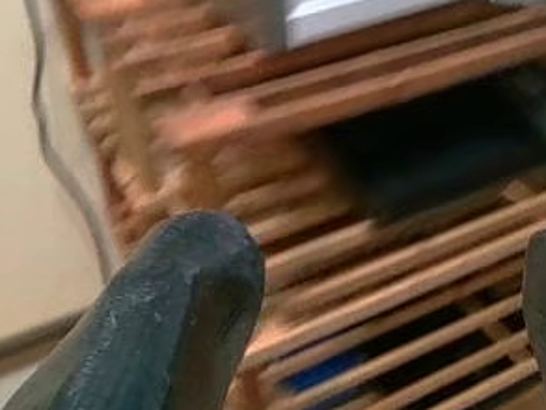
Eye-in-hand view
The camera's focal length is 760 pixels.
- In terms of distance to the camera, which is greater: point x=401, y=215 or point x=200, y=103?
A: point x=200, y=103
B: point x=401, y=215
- B
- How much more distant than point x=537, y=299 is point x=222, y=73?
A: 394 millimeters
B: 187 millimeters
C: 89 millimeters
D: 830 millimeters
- A
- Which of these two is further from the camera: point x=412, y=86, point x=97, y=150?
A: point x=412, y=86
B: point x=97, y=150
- B
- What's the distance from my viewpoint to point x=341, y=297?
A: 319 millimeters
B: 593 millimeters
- B
